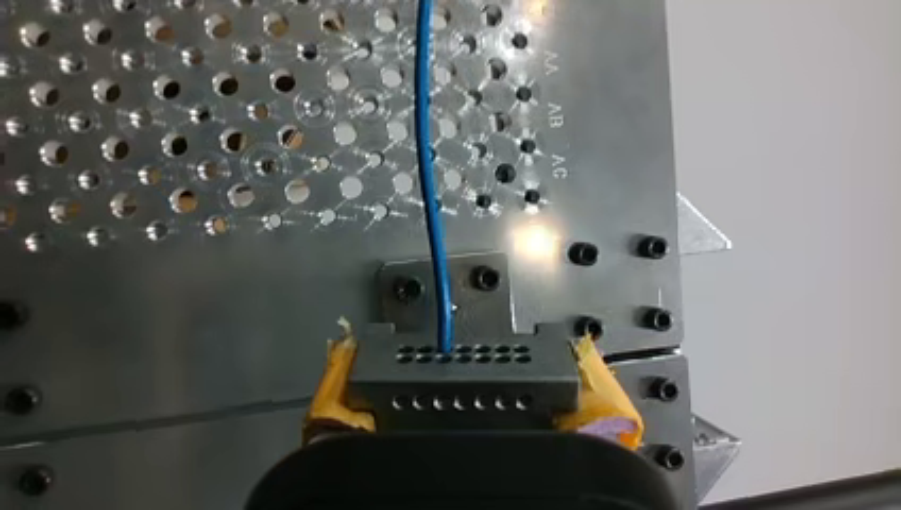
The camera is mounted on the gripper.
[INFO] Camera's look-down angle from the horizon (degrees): 80 deg
